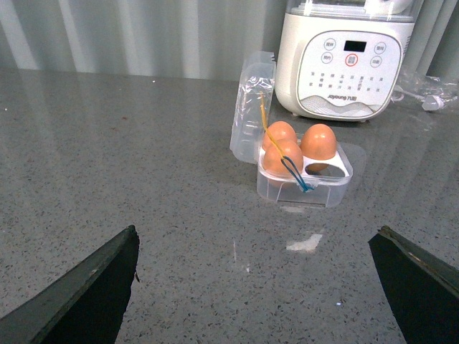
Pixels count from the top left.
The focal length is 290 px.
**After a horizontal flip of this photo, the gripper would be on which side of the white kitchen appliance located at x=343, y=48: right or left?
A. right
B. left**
A.

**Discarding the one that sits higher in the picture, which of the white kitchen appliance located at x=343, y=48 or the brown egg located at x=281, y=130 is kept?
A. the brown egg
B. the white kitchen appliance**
A.

